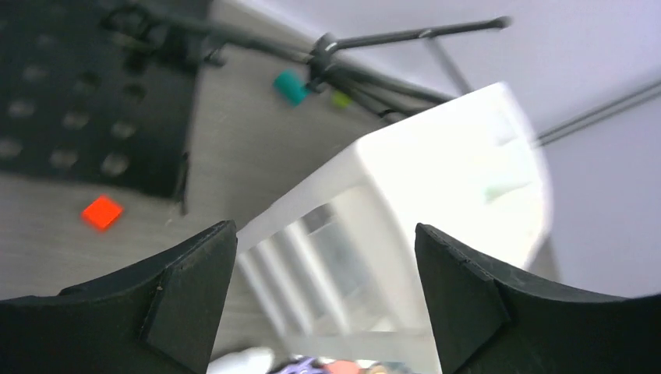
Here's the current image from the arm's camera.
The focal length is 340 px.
Camera-to-black perforated plate located at <95, 120> range?
1. 14.6 inches 2. 21.7 inches 3. 32.4 inches 4. 48.4 inches
1. 14.6 inches
Which way should I jog the tool to line it up with the black perforated plate located at <95, 120>, left or right?
1. right 2. left
2. left
